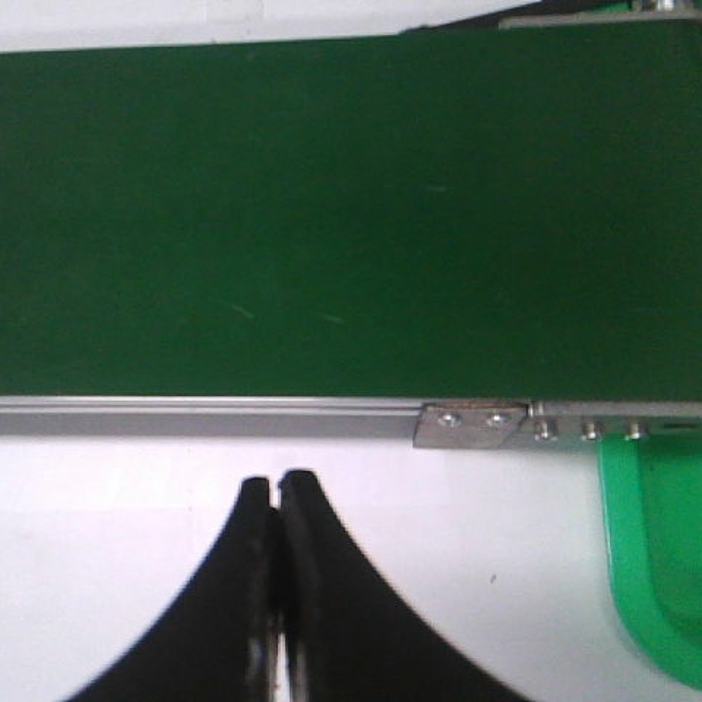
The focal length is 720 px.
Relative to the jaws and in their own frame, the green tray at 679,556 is 15.2cm to the right, 10.7cm down and 13.5cm forward.
